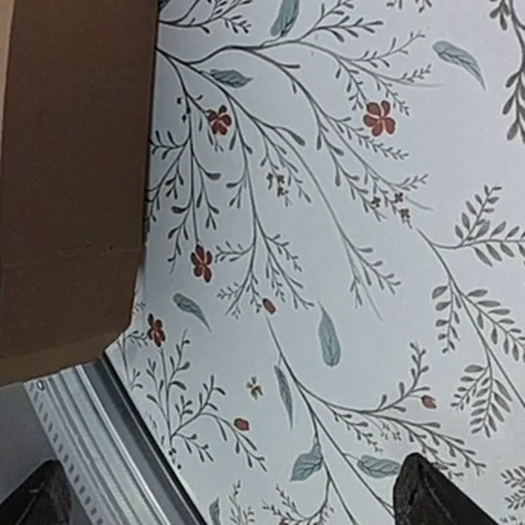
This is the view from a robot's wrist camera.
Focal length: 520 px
From the fingertips, how far forward (along the gripper axis) is the cardboard located at column 51, row 156? No need to be exact. 18 cm
For alignment with the cardboard located at column 51, row 156, what lateral step should the arm take? No need to be exact. left: 9 cm
